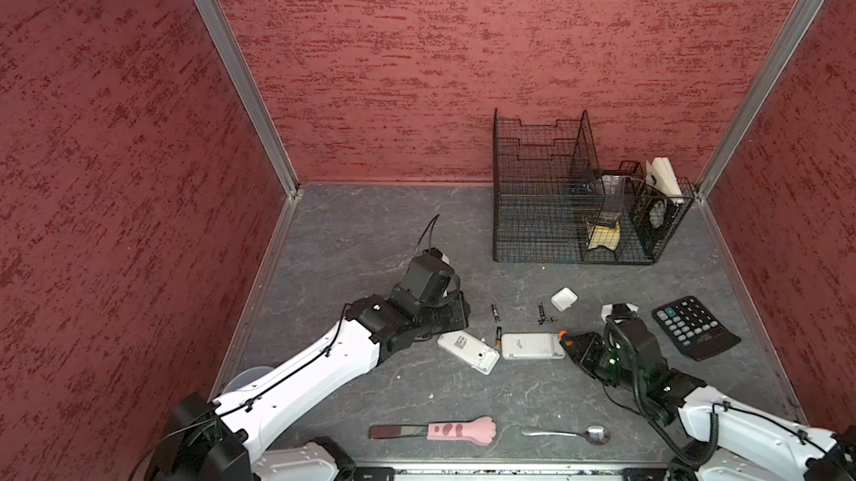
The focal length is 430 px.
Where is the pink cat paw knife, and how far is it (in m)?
(482, 431), 0.796 m
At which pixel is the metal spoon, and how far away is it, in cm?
(598, 436), 79.0 cm
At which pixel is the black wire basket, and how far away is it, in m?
(553, 202), 1.205 m
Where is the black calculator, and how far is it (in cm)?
(686, 321), 95.2 cm
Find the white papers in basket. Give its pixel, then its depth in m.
(659, 172), 0.998 m
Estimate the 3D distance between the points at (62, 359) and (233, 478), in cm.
37.8
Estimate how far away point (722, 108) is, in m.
1.083
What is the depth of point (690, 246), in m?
1.116
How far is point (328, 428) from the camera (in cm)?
82.8
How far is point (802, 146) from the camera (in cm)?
90.6
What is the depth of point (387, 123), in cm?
111.4
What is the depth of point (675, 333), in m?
0.931
